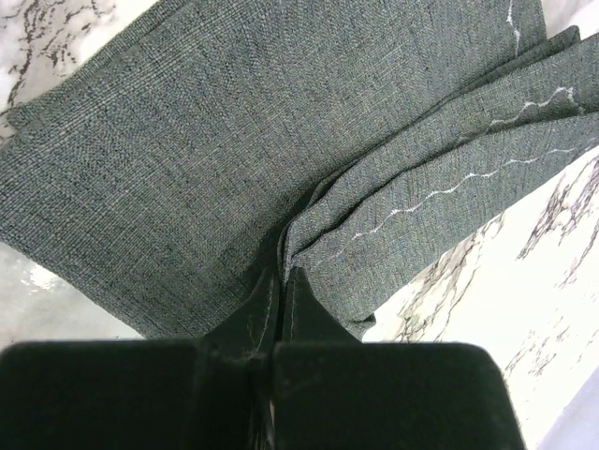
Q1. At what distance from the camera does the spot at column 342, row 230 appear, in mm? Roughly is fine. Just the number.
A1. 168

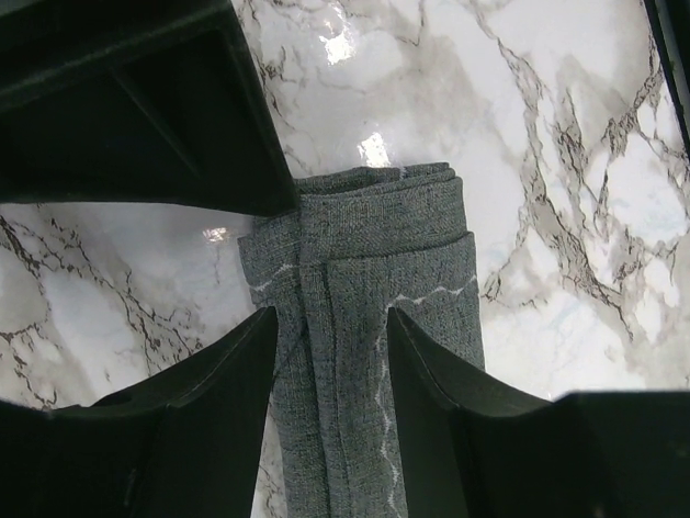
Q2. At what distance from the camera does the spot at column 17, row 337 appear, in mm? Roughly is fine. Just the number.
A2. 168

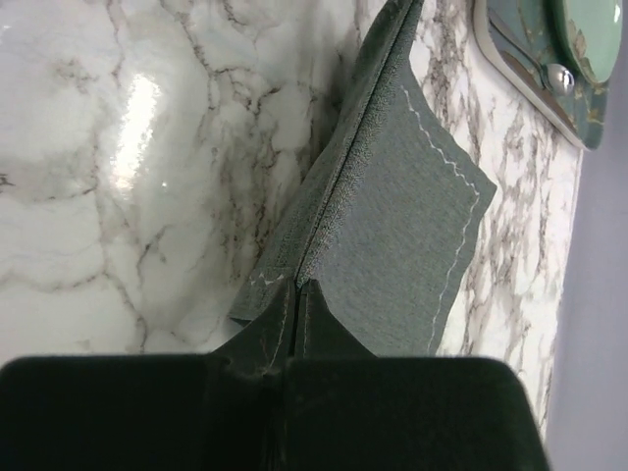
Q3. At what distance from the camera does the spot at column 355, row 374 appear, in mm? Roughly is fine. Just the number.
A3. 33

